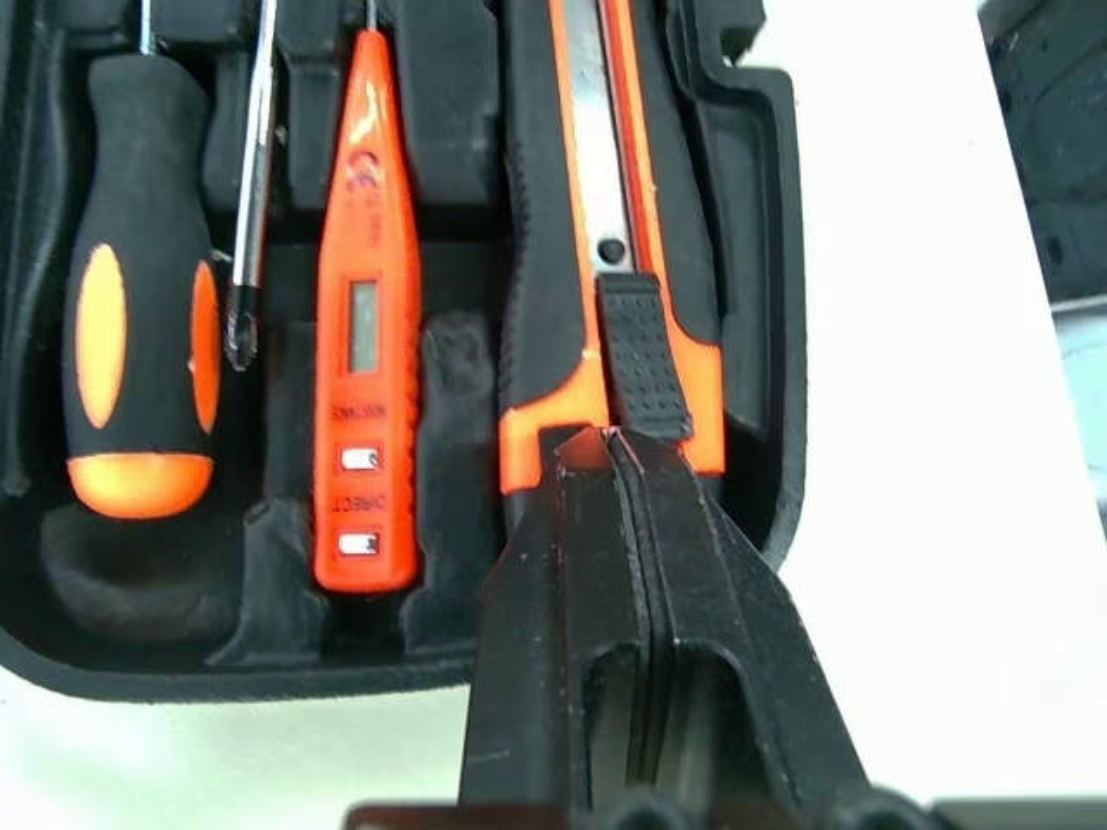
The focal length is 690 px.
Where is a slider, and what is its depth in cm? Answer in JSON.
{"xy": [630, 346], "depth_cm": 11.3}
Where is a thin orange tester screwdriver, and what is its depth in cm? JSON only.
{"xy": [364, 346], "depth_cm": 12.0}
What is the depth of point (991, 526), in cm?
14.3
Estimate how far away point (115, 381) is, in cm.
11.0
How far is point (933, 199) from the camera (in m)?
0.156
